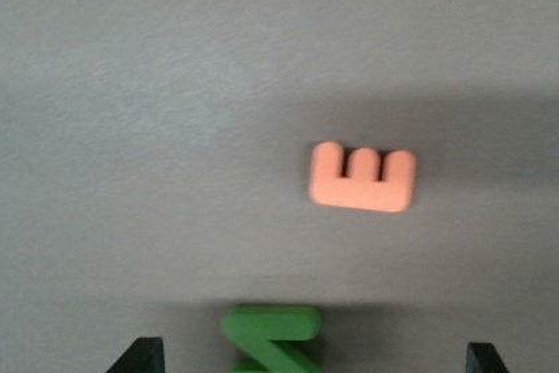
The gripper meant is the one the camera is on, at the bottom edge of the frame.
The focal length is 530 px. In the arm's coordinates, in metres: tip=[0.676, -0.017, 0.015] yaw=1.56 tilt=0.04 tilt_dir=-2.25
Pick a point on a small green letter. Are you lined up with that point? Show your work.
Small green letter: pixel (280, 369)
Spot straight below the gripper: (320, 345)
Error right in the image ≈ -0.013 m
Error up in the image ≈ -0.005 m
Image right, in the arm's axes = (cos(yaw), sin(yaw)) = (cos(1.56), sin(1.56)) = (0.011, 1.000)
Image up, in the arm's axes = (-sin(yaw), cos(yaw)) = (-1.000, 0.011)
Move = error right · image right + error up · image up = -0.013 · (0.011, 1.000) + (-0.005) · (-1.000, 0.011) = (0.005, -0.013) m
New position = tip + move = (0.676, -0.017) + (0.005, -0.013) = (0.681, -0.030) m
Distance to move = √(0.005² + (-0.013)²) = 0.014 m
Lined up (within 0.02 m)? 0.014 < 0.02, so yes
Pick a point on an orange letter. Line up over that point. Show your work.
Orange letter: pixel (361, 189)
Spot straight below the gripper: (320, 345)
Error right in the image ≈ 0.015 m
Error up in the image ≈ 0.055 m
Image right, in the arm's axes = (cos(yaw), sin(yaw)) = (cos(1.56), sin(1.56)) = (0.011, 1.000)
Image up, in the arm's axes = (-sin(yaw), cos(yaw)) = (-1.000, 0.011)
Move = error right · image right + error up · image up = 0.015 · (0.011, 1.000) + 0.055 · (-1.000, 0.011) = (-0.055, 0.016) m
New position = tip + move = (0.676, -0.017) + (-0.055, 0.016) = (0.621, -0.001) m
Distance to move = √((-0.055)² + 0.016²) = 0.057 m
Lined up already (within 0.02 m)? 0.057 ≥ 0.02, so no
